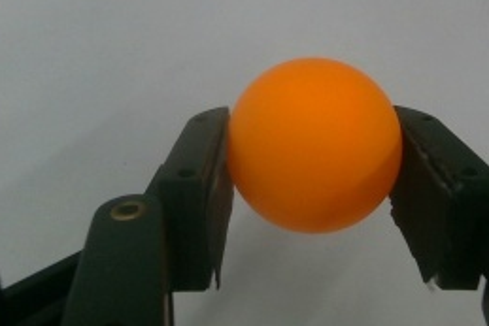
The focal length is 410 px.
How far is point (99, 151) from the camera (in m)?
0.154
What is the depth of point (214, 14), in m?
0.196
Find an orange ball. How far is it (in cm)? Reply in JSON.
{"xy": [316, 140], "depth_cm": 6.8}
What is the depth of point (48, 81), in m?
0.163
